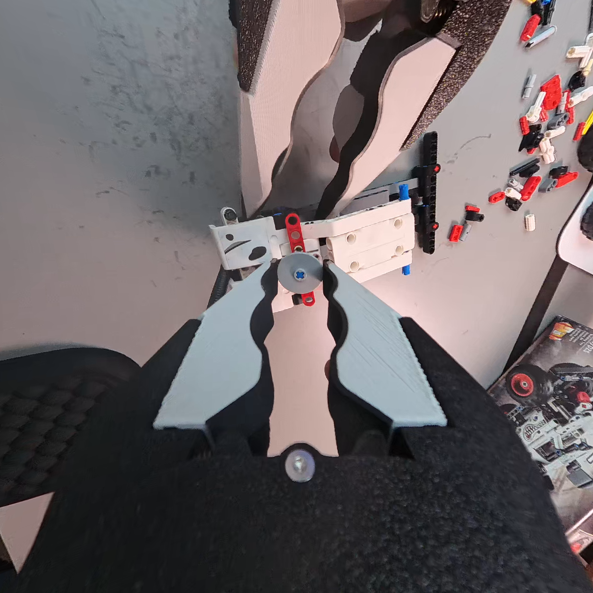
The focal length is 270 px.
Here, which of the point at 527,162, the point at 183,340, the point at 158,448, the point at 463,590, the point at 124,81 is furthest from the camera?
the point at 527,162

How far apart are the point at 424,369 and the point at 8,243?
0.252 meters

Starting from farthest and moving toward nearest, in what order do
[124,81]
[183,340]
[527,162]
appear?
[527,162] → [124,81] → [183,340]

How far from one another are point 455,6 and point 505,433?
14.0 centimetres

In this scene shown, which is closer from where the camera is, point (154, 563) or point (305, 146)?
point (154, 563)

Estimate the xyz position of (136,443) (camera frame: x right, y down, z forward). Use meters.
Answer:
(-0.035, 0.032, 0.061)

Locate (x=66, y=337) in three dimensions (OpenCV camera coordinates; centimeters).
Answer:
(-17.5, 3.0, 21.3)

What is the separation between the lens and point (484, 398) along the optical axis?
6.8 centimetres

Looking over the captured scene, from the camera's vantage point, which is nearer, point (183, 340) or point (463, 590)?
point (463, 590)

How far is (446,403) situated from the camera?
6.7 cm

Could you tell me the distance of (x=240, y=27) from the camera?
86 millimetres

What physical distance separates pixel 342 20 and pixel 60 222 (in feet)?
0.658

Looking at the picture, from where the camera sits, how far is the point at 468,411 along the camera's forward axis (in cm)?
6.5

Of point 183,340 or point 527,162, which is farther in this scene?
point 527,162

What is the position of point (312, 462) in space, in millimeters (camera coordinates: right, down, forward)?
(3, 32, 53)

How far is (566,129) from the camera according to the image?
0.822ft

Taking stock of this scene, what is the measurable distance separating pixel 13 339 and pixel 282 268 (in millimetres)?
214

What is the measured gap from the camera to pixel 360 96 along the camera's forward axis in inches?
5.32

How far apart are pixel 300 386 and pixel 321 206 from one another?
201mm

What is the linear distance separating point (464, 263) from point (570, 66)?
186 mm

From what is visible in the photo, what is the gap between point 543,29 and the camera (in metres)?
0.209

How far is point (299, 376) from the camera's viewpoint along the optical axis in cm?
28.8
